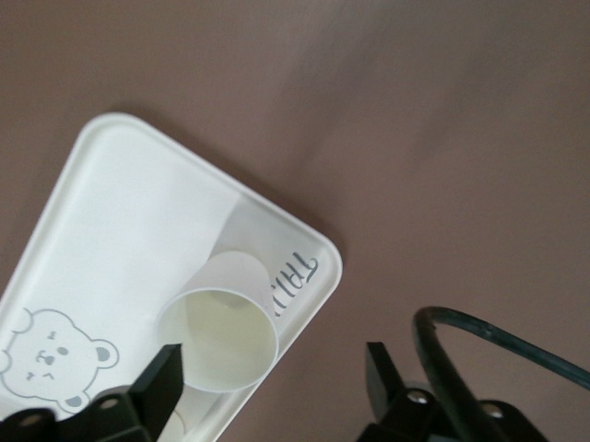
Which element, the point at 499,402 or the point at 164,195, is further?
the point at 164,195

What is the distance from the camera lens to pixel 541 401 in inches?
13.33

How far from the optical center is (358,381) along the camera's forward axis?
0.33 meters

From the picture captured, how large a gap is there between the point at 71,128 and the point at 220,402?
26.4 centimetres

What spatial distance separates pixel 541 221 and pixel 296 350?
23.2cm

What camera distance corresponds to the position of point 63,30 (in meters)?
0.24

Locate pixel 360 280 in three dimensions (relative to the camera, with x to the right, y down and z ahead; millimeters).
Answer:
(53, 49, 299)

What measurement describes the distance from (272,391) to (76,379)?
7.07 inches

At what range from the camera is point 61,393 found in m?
0.33

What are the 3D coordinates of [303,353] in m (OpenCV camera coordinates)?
(0.006, 0.118, 0.320)

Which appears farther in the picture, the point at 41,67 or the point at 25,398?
the point at 25,398

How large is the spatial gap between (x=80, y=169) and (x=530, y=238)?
356mm

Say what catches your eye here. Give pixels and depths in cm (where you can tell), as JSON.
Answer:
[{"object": "cup", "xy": [226, 321]}, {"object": "tray", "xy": [111, 221], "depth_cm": 27.7}]

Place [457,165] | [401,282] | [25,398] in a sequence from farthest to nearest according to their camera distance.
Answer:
[25,398] > [401,282] > [457,165]

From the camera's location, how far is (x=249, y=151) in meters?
0.27

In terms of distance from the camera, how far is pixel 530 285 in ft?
0.99

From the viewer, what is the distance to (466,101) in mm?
257

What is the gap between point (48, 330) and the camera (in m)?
0.31
